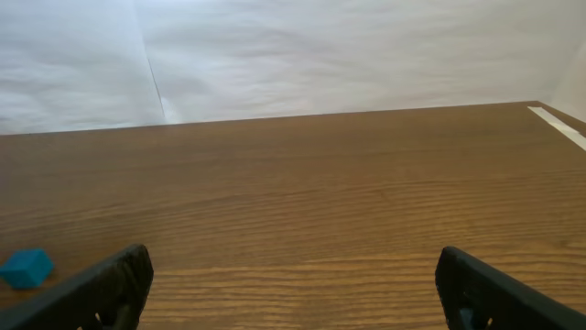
Is the blue cube at (26, 268) less than 0.17 m away from the gripper tips or not?
=> nope
